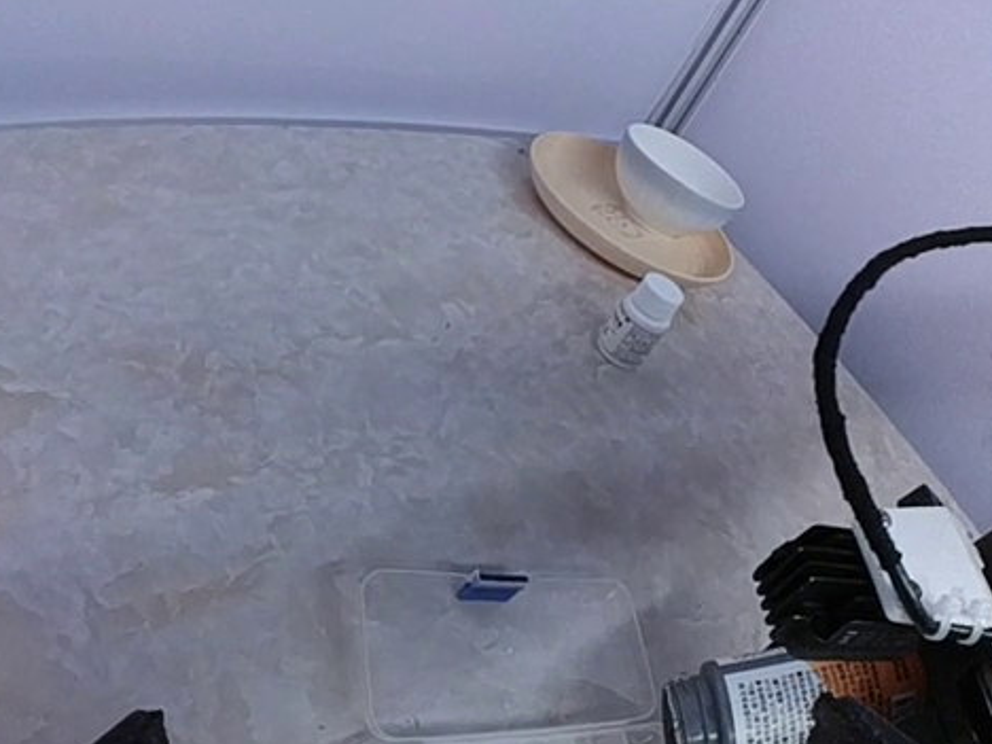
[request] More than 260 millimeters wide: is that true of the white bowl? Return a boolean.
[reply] false
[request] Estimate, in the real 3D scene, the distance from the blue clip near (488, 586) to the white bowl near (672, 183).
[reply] That's roughly 393 millimeters.
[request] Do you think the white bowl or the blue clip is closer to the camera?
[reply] The blue clip.
